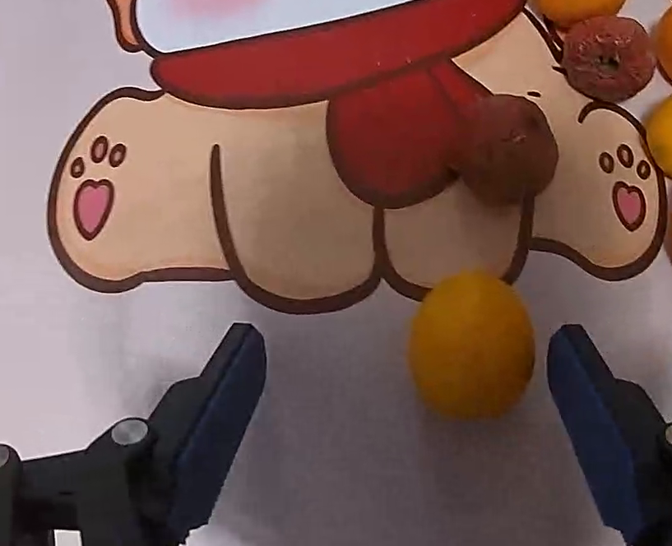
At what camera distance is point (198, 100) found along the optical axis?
6.07 inches

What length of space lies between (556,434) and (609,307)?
43 mm

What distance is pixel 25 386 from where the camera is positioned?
0.436ft

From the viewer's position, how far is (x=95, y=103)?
0.154 m

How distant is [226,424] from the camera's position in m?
0.095

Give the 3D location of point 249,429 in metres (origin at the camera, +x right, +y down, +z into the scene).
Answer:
(-0.024, 0.043, 0.132)

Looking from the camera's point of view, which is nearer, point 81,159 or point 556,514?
point 556,514

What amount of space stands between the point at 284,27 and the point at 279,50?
1.1 centimetres

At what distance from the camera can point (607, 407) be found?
79 mm

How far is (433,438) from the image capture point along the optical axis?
13.1cm

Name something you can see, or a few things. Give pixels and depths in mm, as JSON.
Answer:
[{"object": "small yellow-orange citrus", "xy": [471, 344], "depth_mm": 111}]

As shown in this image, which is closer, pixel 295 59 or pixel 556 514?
pixel 556 514

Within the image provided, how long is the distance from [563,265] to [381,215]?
0.057 m

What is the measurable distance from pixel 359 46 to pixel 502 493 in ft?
0.485

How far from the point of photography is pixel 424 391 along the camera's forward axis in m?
0.116

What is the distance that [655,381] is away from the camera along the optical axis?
0.133 metres

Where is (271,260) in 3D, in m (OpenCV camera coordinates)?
(-0.018, -0.003, 0.142)
